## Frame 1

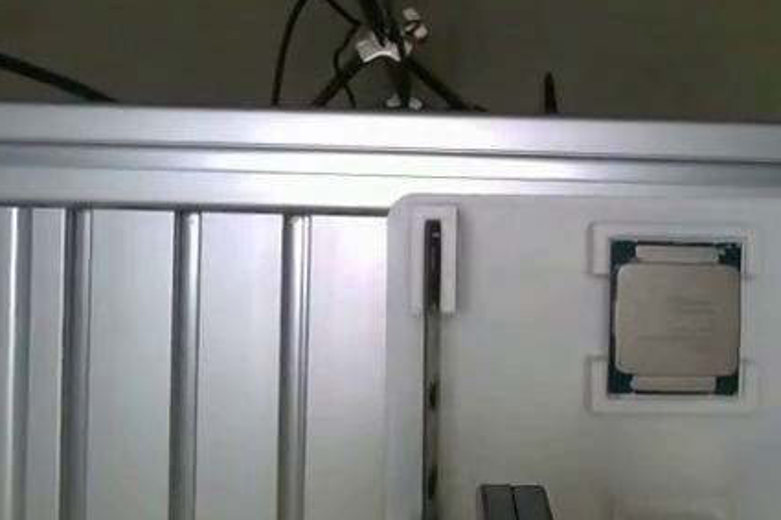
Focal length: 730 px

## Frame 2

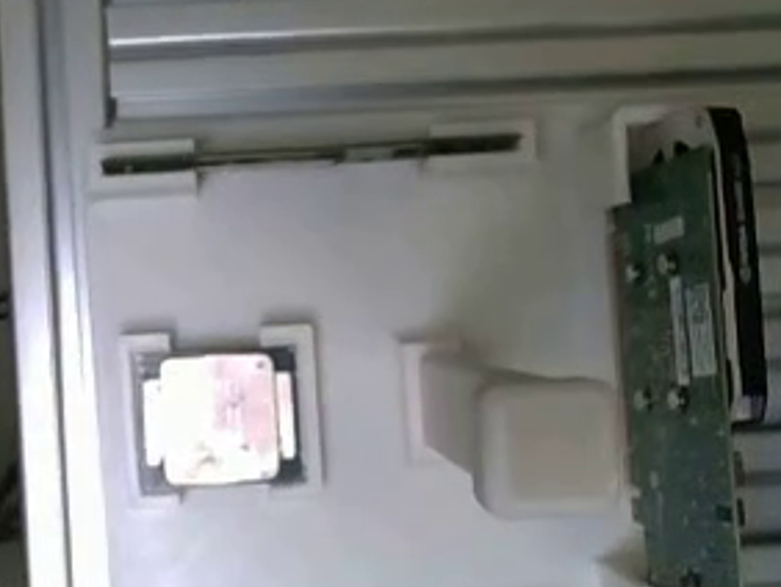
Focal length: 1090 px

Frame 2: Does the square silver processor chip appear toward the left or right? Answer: left
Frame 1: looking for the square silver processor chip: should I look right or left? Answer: right
